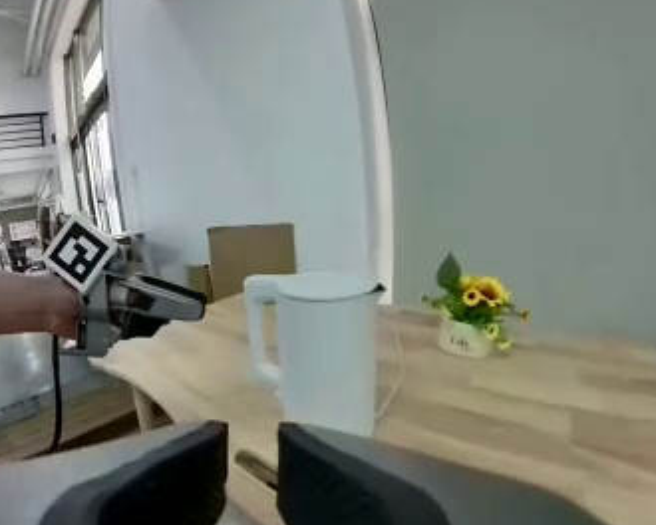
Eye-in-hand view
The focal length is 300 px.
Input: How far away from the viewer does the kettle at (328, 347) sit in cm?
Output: 36.6
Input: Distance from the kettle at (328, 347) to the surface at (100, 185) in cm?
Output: 424.4
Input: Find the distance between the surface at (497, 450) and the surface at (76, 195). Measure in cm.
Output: 542.3
